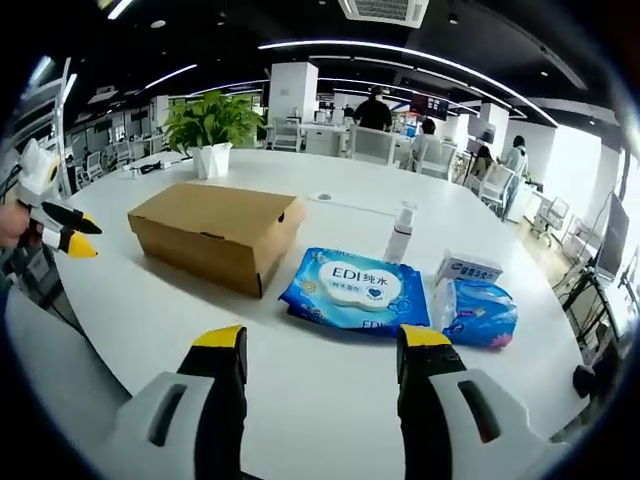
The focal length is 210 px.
I need to know which of the point at (401, 177) and the point at (397, 199) is farther from the camera. Comparing the point at (401, 177) with the point at (397, 199), the object at greater depth is the point at (401, 177).
Tell me how far into the scene the point at (294, 355) sits, measured from the camera. The point at (294, 355) is at a depth of 21.2cm.
Is the gap between the camera and the point at (286, 65) smaller than 200cm? no
Which is the closer of the two, the point at (474, 209) or the point at (460, 134)? Looking at the point at (474, 209) and the point at (460, 134), the camera sits closer to the point at (474, 209).
